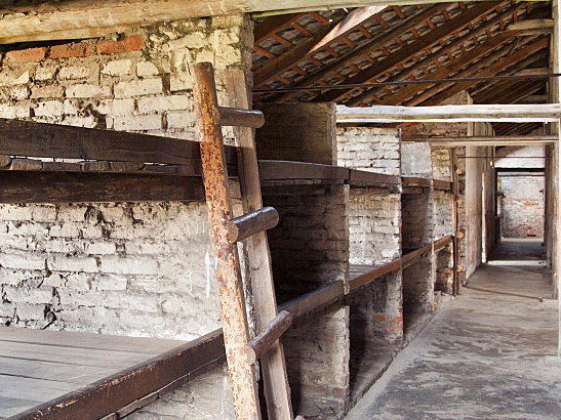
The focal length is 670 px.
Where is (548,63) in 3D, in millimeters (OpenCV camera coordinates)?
(5624, -3133, 14706)

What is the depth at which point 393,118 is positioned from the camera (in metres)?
6.91

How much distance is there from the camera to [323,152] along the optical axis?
5.17 m

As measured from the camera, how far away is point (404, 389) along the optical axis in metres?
6.70

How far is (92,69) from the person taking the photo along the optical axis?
12.5 feet

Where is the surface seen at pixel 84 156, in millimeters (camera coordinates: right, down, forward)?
(-650, -178, 2174)

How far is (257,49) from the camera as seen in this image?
6575 mm

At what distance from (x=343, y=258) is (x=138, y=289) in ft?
7.20

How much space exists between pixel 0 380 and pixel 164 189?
3.45 feet

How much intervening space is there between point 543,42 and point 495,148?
19.8ft

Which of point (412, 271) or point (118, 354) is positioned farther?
point (412, 271)

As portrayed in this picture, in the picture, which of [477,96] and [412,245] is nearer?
[412,245]

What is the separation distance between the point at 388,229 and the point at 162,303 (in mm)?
4342

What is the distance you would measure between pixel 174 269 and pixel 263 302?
2.64ft

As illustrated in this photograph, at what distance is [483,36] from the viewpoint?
1186 cm

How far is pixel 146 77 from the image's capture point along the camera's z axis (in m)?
3.72

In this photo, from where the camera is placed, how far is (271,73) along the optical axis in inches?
285

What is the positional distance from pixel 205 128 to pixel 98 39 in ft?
4.92

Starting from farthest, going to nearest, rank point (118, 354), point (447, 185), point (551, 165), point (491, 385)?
point (551, 165), point (447, 185), point (491, 385), point (118, 354)

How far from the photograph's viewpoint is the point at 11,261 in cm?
402

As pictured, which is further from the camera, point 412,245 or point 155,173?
point 412,245

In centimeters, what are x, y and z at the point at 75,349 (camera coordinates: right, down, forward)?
(-104, 71, 336)

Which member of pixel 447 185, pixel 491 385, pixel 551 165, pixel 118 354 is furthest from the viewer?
pixel 551 165
